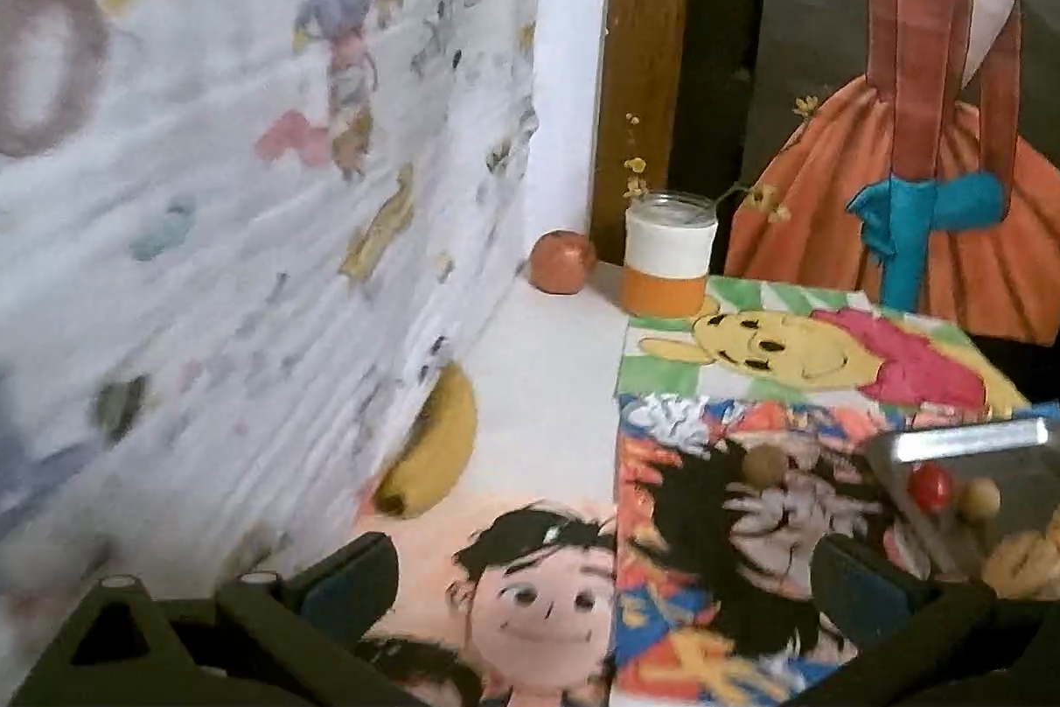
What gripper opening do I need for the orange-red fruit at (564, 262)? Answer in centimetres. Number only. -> 6.1
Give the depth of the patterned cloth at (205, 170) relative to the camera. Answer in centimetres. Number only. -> 13.1
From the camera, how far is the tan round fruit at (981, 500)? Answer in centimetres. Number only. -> 35.4
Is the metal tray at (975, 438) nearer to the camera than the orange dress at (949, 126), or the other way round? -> metal tray
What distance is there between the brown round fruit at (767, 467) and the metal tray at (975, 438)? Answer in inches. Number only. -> 7.5
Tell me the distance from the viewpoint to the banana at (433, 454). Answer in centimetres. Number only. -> 33.9
